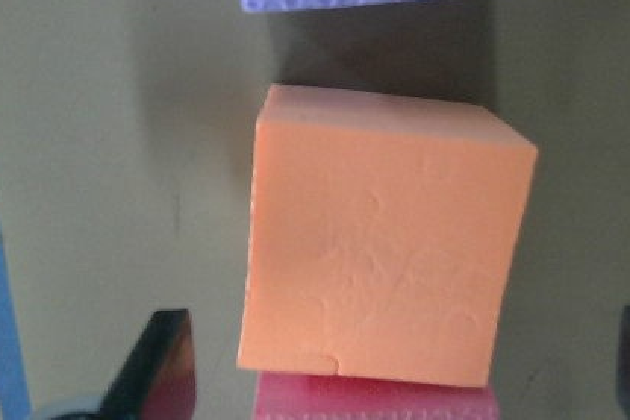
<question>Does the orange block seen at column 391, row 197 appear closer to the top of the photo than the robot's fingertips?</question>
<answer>yes</answer>
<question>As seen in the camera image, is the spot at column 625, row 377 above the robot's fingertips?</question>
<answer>no</answer>
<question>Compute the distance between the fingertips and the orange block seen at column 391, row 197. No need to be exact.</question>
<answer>29 millimeters</answer>
